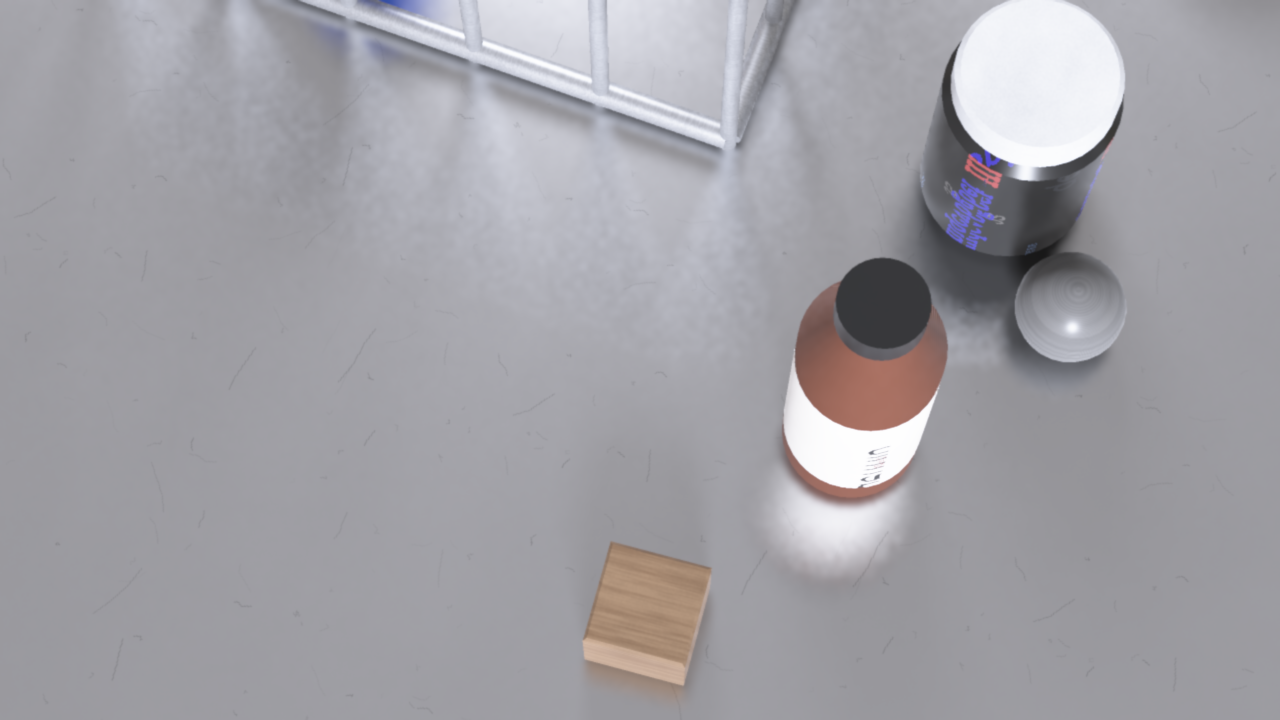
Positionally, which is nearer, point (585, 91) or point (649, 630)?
point (649, 630)

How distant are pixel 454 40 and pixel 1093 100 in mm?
250

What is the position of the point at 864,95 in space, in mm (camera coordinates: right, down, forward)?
(85, -100, 1080)

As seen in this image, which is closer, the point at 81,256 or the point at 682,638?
the point at 682,638

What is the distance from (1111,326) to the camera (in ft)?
3.352

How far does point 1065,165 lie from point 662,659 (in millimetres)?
218

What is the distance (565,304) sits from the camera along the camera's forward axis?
41.61 inches

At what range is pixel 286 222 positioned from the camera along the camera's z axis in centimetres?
106.6

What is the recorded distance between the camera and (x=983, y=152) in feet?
3.210

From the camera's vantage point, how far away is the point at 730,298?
1.058 m

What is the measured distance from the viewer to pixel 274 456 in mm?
1041

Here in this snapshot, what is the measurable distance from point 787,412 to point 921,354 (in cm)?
9.8

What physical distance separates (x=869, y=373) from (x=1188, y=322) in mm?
191

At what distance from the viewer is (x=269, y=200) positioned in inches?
42.07

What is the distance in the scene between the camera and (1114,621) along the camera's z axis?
1.023m

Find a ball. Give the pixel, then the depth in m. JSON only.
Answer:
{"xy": [1070, 306], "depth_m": 1.016}

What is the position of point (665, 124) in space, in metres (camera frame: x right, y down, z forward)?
(0.009, -0.088, 1.068)

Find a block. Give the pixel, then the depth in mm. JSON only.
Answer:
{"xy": [646, 613], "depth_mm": 987}
